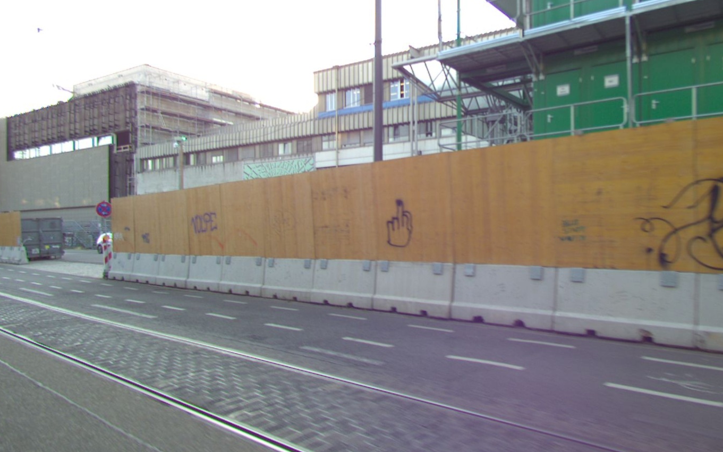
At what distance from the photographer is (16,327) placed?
9.78m

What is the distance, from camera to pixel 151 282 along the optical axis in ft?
59.9

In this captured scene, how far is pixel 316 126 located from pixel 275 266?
36.7m

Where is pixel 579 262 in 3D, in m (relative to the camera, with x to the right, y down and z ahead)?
(3.36, 0.54, 7.92)

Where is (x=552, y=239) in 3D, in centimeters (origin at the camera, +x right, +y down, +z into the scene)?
(305, 21, 824)

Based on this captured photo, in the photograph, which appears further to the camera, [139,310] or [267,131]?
[267,131]

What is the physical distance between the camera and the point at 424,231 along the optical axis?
10.1 meters

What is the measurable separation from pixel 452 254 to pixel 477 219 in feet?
2.74

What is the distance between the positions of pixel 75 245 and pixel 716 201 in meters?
60.8

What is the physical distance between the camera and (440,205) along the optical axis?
9754 millimetres

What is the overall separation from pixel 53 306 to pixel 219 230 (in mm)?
4349

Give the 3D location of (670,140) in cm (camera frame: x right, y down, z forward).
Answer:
(424, -115, 697)

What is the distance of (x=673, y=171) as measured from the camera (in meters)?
6.94

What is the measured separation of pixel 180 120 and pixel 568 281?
6847 centimetres

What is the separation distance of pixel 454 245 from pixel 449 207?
0.68 meters

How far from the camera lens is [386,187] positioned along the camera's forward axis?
35.1ft

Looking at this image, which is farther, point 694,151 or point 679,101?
point 679,101

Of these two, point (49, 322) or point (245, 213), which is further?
point (245, 213)

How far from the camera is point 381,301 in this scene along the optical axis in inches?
423

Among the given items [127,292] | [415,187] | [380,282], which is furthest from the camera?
[127,292]

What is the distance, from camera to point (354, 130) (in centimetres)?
4620

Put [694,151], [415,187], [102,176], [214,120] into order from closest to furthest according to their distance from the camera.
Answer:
[694,151] < [415,187] < [102,176] < [214,120]

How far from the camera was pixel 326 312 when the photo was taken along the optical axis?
11256 mm
